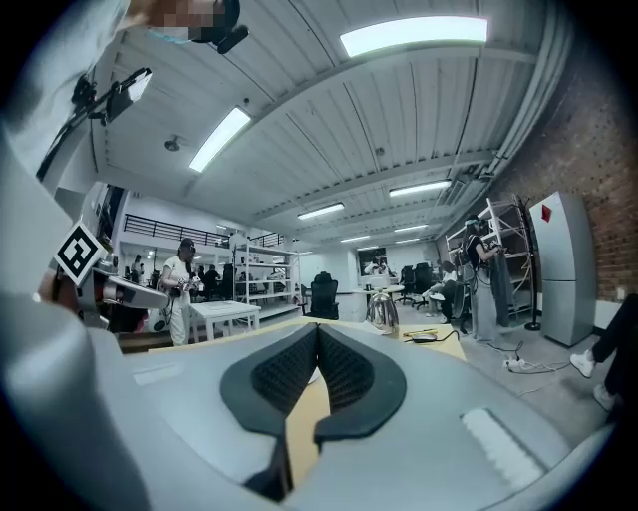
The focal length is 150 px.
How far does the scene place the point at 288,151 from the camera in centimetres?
192.7

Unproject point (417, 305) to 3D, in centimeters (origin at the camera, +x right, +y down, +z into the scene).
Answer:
(249.4, 143.5, 343.7)

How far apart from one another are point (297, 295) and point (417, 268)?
11.436ft

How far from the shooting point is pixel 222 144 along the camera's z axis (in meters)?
1.245

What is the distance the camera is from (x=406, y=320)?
257.3cm

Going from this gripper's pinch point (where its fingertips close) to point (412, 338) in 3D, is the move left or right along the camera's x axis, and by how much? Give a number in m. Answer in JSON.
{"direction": "right", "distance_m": 0.387}

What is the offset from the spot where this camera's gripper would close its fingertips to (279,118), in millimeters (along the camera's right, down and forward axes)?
(-486, -1602, 1280)

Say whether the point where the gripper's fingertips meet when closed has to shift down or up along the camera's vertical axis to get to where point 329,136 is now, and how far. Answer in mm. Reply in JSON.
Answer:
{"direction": "up", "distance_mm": 1586}

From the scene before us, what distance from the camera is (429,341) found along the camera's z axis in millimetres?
472

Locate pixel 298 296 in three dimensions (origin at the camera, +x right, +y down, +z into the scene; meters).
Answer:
(-0.717, 1.408, 4.483)

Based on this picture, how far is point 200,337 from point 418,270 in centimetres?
480.6

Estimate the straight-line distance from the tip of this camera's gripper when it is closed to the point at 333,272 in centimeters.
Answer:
510.9

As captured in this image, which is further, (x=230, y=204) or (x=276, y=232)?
(x=276, y=232)

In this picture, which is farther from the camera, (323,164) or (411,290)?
(411,290)

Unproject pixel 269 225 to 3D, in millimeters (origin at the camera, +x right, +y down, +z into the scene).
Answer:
(-1568, -782, 4346)

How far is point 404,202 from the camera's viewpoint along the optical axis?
362.2 cm

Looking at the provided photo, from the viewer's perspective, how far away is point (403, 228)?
4.557 m

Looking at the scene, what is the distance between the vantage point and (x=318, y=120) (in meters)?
1.473

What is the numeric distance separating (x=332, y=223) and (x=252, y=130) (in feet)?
11.834

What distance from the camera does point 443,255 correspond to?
406.2cm

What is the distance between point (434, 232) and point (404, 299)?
2461mm

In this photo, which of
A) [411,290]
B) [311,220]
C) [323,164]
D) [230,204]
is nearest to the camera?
[323,164]

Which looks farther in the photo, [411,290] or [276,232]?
[276,232]

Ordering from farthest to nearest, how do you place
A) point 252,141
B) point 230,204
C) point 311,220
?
point 311,220 > point 230,204 > point 252,141

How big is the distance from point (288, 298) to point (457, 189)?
208.44 inches

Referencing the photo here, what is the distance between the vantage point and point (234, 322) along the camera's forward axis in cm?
295.1

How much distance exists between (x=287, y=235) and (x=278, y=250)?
1.093 meters
